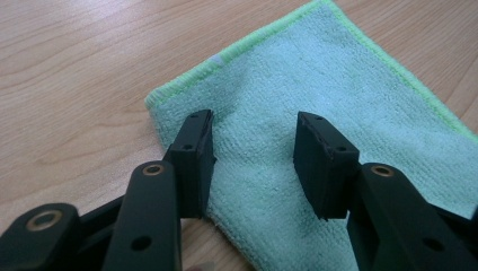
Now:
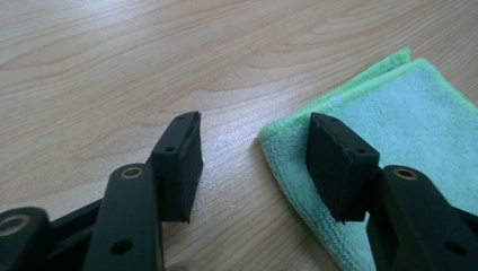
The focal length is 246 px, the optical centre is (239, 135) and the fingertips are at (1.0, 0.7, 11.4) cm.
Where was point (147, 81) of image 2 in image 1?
[111, 83]
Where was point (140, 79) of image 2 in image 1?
[104, 81]
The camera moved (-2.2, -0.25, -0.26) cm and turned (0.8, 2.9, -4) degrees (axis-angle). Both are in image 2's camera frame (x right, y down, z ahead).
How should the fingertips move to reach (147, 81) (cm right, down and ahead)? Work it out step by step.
Match in image 1: (111, 83)
Lens distortion: small
With the camera's turn undone = (111, 83) rotated by (-0.8, -2.9, 4) degrees = (99, 76)
Shift in x = 99 - 147 = -48 px
Pixels from centre = 99 - 239 = -140 px
Depth = (focal length * move right - pixels from centre * move ahead) / shift = (246 * (-2.2) - (-140) * (-0.26)) / (-48) = (-541.2 - 36.4) / (-48) = -577.6 / (-48) = 12.0 cm
Right of the camera = (x - centre x) * depth / focal length = (147 - 239) * 12.0 / 246 = -4.5 cm
Down from the camera = (y - centre y) * depth / focal length = (81 - 135) * 12.0 / 246 = -2.6 cm
Offset = (right, down, depth) - fingertips = (-4.5, -2.6, 12.0) - (1.0, 0.7, 11.4) = (-5.5, -3.3, 0.6) cm
Is that point where the fingertips would close? no
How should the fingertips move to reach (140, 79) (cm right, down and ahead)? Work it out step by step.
Match in image 1: (104, 81)
Lens distortion: small
With the camera's turn undone = (104, 81) rotated by (-0.8, -2.9, 4) degrees = (92, 73)
Shift in x = 92 - 140 = -48 px
Pixels from centre = 92 - 239 = -147 px
Depth = (focal length * move right - pixels from centre * move ahead) / shift = (246 * (-2.2) - (-147) * (-0.26)) / (-48) = (-541.2 - 38.22) / (-48) = -579.42 / (-48) = 12.1 cm
Right of the camera = (x - centre x) * depth / focal length = (140 - 239) * 12.1 / 246 = -4.9 cm
Down from the camera = (y - centre y) * depth / focal length = (79 - 135) * 12.1 / 246 = -2.8 cm
Offset = (right, down, depth) - fingertips = (-4.9, -2.8, 12.1) - (1.0, 0.7, 11.4) = (-5.9, -3.5, 0.7) cm
Is that point where the fingertips would close? no
